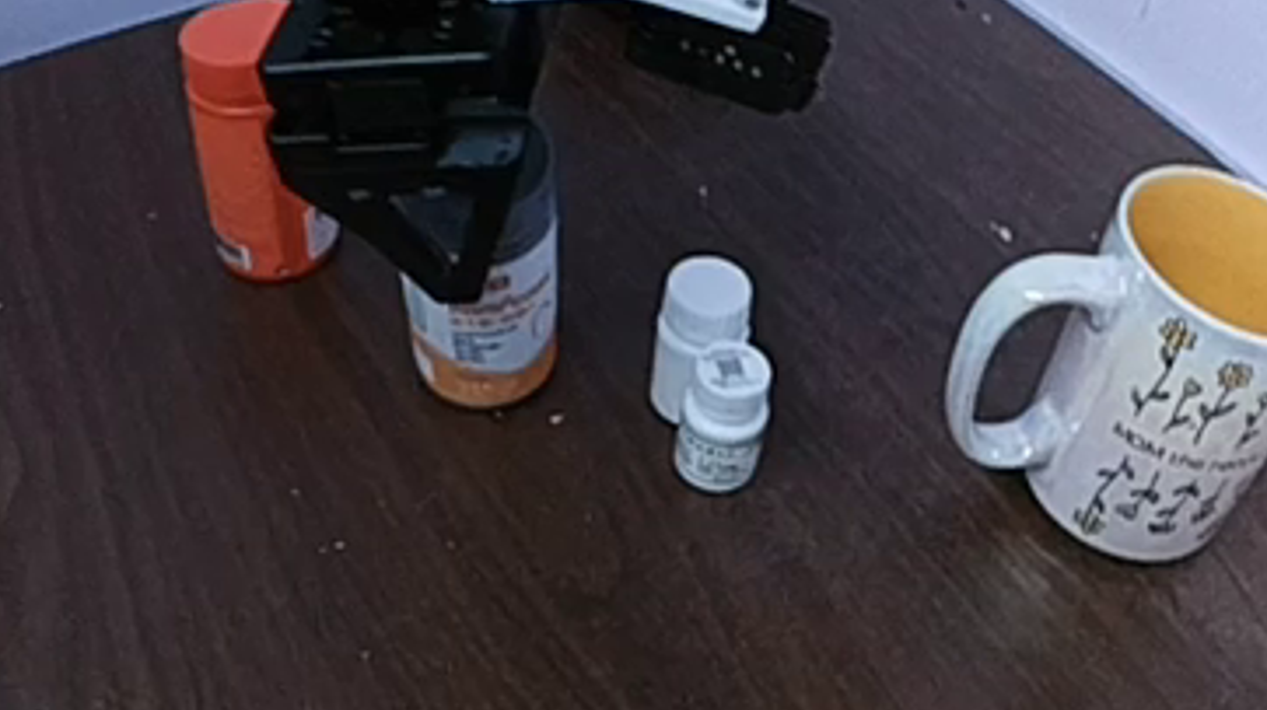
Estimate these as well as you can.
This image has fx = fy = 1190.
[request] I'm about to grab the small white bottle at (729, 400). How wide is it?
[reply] Roughly 3.0 centimetres
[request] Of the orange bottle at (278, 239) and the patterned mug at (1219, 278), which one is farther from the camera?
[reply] The orange bottle
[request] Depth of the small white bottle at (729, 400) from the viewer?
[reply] Roughly 38.7 centimetres
